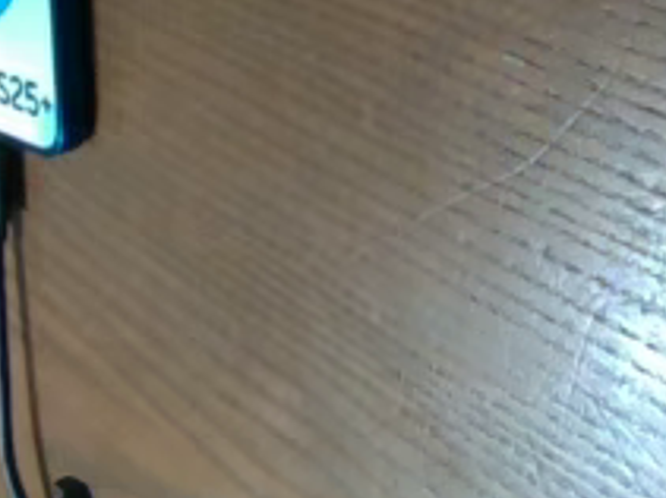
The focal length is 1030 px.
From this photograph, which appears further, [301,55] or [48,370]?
[48,370]

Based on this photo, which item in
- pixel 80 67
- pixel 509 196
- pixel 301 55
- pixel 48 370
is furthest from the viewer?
pixel 48 370

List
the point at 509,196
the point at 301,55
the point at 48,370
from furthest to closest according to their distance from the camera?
the point at 48,370 > the point at 301,55 > the point at 509,196

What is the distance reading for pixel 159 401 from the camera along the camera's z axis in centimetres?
26.1

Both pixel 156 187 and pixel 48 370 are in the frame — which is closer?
pixel 156 187

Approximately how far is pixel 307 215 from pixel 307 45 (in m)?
0.035

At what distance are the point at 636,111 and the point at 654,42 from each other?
0.011 metres

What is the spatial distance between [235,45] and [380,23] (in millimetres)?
38

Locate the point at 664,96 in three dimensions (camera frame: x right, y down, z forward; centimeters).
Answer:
(5.0, -2.3, 15.0)

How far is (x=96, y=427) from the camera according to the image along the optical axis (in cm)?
28.4

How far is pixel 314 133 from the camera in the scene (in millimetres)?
200

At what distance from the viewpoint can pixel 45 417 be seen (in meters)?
0.302

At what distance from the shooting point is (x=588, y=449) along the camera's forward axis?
7.02 inches

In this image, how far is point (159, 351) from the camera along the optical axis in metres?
0.255

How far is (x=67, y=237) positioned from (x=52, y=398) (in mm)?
54

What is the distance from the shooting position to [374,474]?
216mm

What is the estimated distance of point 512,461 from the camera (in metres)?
0.191

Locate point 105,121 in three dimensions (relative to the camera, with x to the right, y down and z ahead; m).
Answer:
(-0.053, -0.030, 0.243)

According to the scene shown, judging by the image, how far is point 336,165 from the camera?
7.81 inches

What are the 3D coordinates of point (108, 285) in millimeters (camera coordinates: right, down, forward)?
(-56, 9, 261)

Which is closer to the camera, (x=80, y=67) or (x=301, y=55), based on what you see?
(x=301, y=55)
